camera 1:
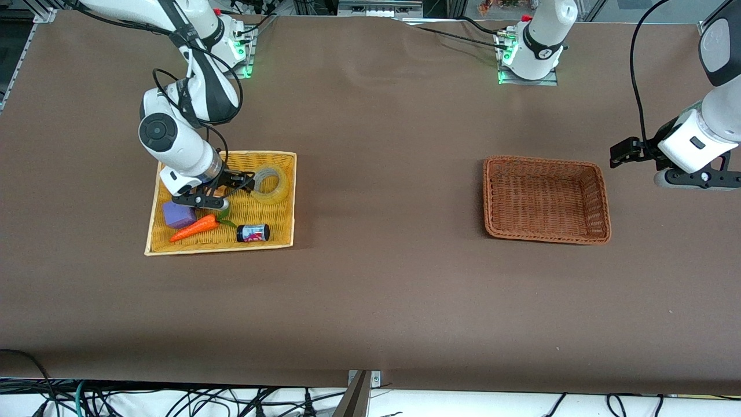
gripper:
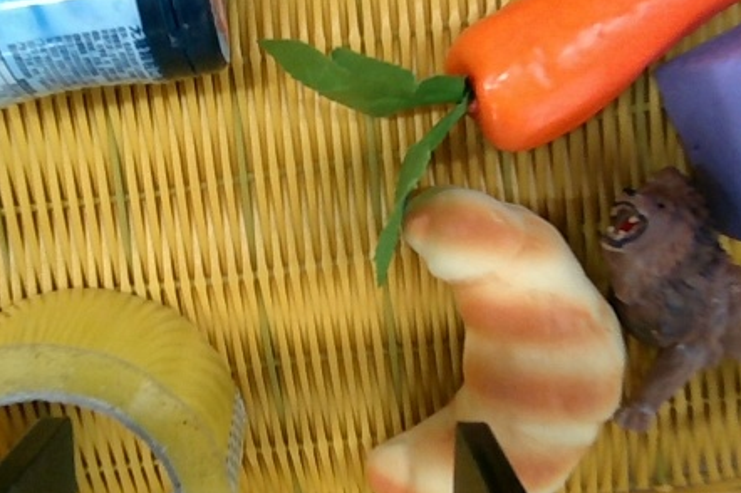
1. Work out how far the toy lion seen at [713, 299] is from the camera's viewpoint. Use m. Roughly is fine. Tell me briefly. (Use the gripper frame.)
Somewhere near 0.19 meters.
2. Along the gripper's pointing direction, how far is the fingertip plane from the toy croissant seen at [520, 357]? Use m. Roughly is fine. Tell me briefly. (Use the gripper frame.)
0.03 meters from the fingertips.
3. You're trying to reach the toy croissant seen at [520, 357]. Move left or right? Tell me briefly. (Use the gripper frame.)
Right, that's it.
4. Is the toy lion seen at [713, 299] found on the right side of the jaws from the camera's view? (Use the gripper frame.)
Yep
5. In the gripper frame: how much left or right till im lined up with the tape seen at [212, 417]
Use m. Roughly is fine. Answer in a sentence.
My estimate is 0.02 meters to the left.
